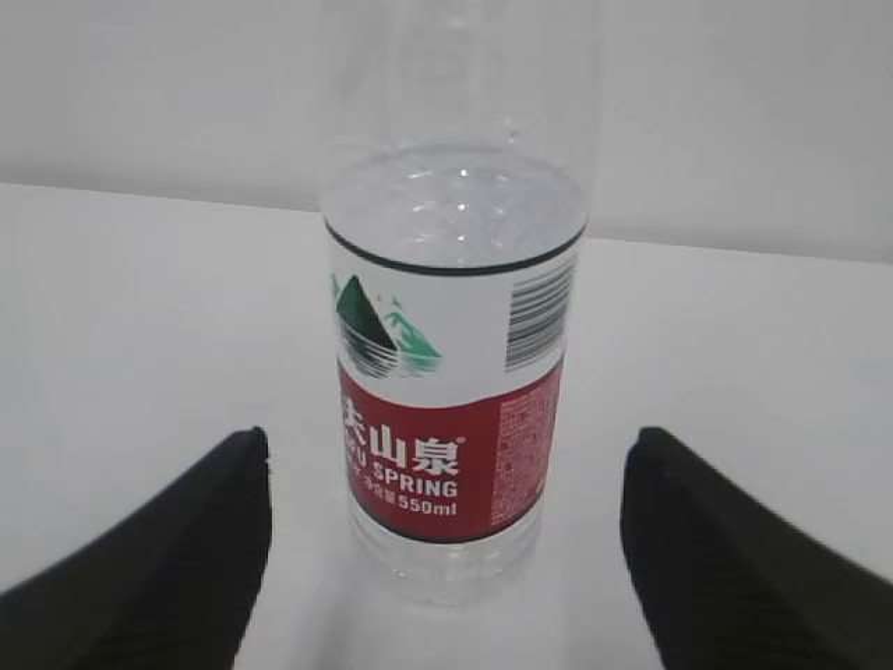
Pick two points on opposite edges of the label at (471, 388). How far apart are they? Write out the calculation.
Real span ≈ 5.7 cm
Opposite edges: (340, 384), (558, 392)
Span in pixels = √((558 − 340)² + (392 − 384)²) = 218 px
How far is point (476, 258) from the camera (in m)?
0.140
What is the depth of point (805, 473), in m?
0.262
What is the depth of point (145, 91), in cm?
41.4
